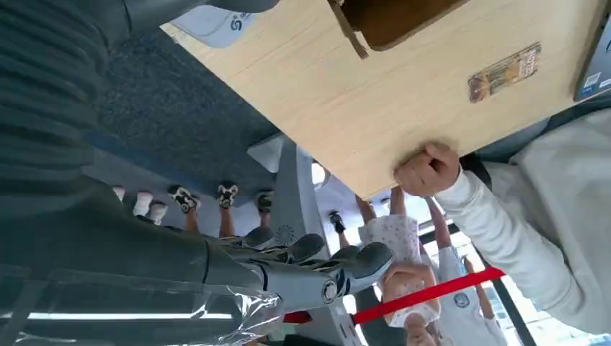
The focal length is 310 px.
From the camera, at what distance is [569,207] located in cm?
74.8

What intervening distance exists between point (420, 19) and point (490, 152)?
827 millimetres

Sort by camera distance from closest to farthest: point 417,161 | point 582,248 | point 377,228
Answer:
point 417,161 → point 582,248 → point 377,228

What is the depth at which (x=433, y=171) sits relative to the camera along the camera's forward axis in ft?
1.668

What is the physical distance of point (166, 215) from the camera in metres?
2.044

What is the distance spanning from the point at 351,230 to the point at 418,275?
1.549m

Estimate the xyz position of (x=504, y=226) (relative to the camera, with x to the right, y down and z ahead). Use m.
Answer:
(0.410, 0.106, 0.638)

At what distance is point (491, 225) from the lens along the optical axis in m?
0.624

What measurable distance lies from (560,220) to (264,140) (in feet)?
4.076

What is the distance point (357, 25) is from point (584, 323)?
0.919 m

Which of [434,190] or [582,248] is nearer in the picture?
[434,190]

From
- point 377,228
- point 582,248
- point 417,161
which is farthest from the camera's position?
point 377,228

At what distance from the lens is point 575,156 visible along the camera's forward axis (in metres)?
0.765

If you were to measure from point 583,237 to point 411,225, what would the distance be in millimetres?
892

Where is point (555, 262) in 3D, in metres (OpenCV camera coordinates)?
(0.563, 0.197, 0.695)

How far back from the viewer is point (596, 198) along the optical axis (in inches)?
28.71

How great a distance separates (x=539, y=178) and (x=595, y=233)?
0.164m

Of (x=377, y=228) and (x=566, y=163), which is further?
(x=377, y=228)

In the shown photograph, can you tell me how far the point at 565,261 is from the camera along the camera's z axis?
2.403 ft

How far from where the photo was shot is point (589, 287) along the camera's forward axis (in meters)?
0.697

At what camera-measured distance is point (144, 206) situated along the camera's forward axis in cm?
181.3

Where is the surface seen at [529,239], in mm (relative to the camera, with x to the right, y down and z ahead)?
(489, 140, 674)
